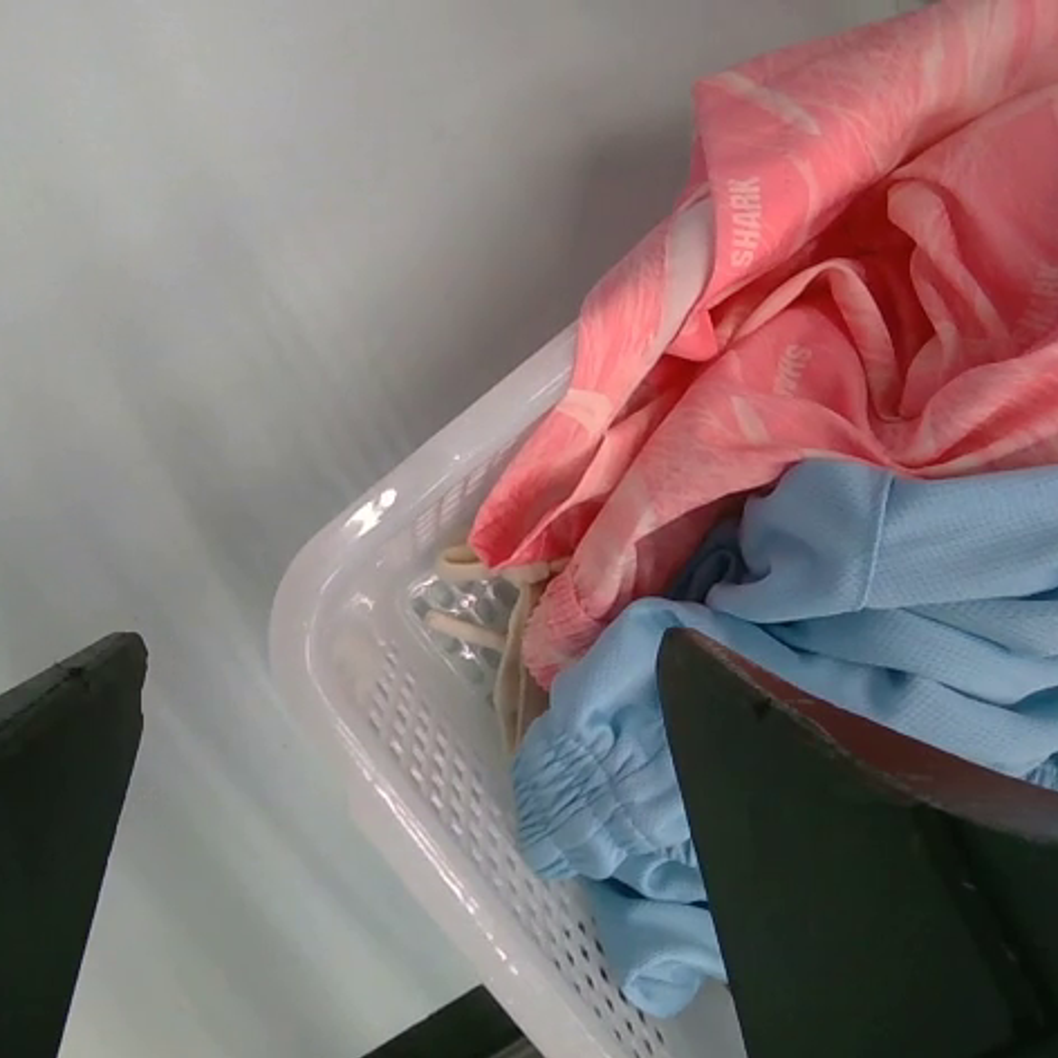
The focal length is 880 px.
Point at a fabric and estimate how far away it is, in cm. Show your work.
Pixel: (879, 279)
Edge pixels: (703, 82), (855, 458)
Size in the image = √((855 − 703)² + (458 − 82)²) = 406 px
True size ≈ 12.2 cm
Distance = focal length × true size ÷ size in the image = 880 × 12.2 ÷ 406 = 26.4 cm
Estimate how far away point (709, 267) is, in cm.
23.7
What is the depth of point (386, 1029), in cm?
34.8
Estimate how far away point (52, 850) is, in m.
0.110
